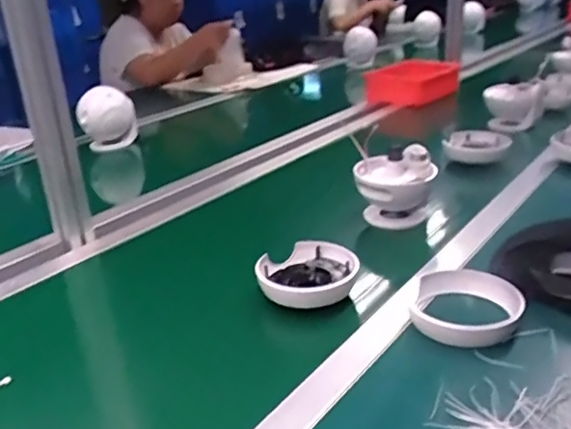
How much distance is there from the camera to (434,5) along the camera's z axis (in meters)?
2.31

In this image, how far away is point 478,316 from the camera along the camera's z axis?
2.214 feet

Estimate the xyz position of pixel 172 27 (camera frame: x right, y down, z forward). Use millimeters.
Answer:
(-413, -680, 2143)

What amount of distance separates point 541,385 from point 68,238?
64.1cm

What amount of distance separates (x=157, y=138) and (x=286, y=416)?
1.43 m

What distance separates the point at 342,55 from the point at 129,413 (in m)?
1.69

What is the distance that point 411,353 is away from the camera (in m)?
0.59

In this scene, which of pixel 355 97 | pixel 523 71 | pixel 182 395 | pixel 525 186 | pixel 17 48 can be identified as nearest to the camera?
pixel 17 48

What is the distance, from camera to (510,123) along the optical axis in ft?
4.20

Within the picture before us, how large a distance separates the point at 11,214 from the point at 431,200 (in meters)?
0.90

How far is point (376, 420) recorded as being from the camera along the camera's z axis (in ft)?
1.65

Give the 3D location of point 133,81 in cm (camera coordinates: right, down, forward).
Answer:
(-52.3, -45.7, 202.6)

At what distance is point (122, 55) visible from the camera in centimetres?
198.8

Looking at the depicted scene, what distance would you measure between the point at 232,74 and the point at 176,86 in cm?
21.9

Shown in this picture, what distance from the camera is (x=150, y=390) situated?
98.1cm

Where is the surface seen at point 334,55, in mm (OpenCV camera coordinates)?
(192, -626, 2321)

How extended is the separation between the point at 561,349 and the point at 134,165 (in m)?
1.06

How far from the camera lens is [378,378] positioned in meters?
0.55

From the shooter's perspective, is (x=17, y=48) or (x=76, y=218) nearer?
(x=17, y=48)

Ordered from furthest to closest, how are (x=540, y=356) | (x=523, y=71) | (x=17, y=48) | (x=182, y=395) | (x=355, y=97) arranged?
(x=355, y=97) > (x=523, y=71) > (x=182, y=395) > (x=17, y=48) > (x=540, y=356)

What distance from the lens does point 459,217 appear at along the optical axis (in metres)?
1.38

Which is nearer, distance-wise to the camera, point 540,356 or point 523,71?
point 540,356

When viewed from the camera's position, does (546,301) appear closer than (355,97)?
Yes
